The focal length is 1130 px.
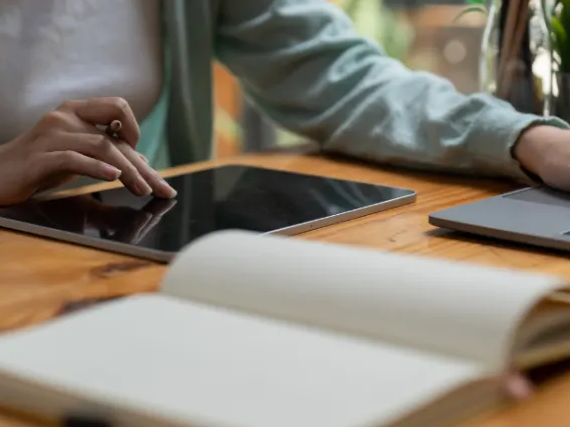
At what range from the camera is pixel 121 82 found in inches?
52.7

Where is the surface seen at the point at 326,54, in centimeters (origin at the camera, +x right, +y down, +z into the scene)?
(5, -19, 134)

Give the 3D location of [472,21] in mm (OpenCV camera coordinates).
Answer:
(372, -382, 2235)

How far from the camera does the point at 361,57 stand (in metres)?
1.34

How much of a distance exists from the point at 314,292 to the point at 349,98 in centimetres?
70

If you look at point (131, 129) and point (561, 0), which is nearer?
point (131, 129)

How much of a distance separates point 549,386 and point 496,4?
740 millimetres

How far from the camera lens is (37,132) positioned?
3.20 ft

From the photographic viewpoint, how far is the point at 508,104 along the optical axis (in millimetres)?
1128

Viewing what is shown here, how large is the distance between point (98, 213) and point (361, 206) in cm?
22

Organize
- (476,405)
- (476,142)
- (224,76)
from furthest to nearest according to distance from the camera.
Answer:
(224,76) > (476,142) > (476,405)

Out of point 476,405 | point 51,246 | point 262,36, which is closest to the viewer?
point 476,405

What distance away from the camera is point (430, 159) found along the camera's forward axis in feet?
3.74

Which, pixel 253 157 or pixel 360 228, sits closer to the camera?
pixel 360 228

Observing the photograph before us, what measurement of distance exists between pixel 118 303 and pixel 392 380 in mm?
193

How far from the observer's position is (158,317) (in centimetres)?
59

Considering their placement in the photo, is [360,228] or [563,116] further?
[563,116]

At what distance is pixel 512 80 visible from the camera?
1.20 meters

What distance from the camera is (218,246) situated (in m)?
0.65

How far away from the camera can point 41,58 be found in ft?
4.13

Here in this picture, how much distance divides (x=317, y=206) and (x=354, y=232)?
0.07 meters

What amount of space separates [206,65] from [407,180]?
0.40 meters

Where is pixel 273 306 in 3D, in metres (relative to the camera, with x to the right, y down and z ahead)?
(-0.01, 0.05, 0.60)
